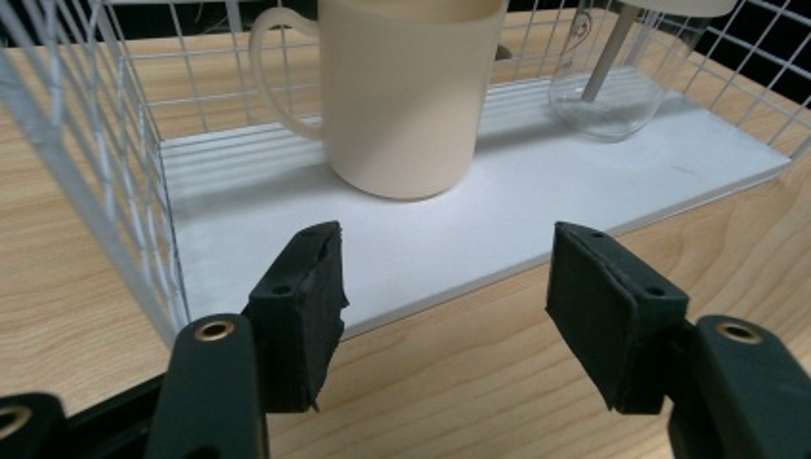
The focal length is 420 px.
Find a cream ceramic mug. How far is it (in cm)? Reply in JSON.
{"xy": [406, 50], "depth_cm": 16.4}
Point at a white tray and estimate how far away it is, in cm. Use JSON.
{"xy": [255, 186], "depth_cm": 21.7}
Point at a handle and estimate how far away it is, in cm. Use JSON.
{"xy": [266, 23], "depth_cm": 17.3}
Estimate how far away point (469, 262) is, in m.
0.198
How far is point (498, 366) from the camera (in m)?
0.180
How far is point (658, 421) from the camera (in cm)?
17.1
